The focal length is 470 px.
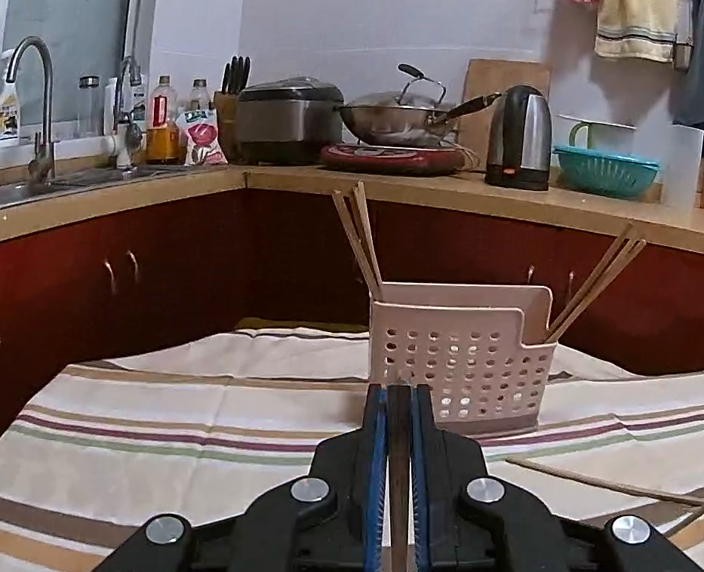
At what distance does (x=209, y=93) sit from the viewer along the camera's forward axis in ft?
4.45

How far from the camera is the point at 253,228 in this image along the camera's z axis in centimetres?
112.2

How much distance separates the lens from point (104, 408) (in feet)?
1.51

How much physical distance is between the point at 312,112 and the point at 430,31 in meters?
0.51

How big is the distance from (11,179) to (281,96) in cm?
78.1

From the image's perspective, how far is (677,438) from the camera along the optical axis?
41.0 centimetres

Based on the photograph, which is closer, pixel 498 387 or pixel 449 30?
pixel 498 387

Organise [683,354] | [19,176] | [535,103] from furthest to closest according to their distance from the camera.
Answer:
[19,176] → [535,103] → [683,354]

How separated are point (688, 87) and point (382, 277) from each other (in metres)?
0.96

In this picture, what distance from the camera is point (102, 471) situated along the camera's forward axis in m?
0.37

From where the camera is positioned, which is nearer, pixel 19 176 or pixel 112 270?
pixel 112 270

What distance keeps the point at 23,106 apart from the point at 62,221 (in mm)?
710

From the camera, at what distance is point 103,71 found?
52.44 inches

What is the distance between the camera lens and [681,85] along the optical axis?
989 mm

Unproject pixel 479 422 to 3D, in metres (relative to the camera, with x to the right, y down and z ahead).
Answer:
(0.126, 0.137, 0.441)

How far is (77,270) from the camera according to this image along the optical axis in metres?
0.72

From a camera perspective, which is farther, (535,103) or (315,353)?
(535,103)

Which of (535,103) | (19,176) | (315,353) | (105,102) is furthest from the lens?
(105,102)

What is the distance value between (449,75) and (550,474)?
4.165ft

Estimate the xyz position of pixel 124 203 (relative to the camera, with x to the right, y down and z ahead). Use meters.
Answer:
(-0.427, -0.151, 0.784)

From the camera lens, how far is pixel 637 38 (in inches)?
36.63

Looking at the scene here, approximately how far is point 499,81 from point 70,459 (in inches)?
53.41

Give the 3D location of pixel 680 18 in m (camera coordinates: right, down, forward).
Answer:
(0.899, -0.763, 0.899)
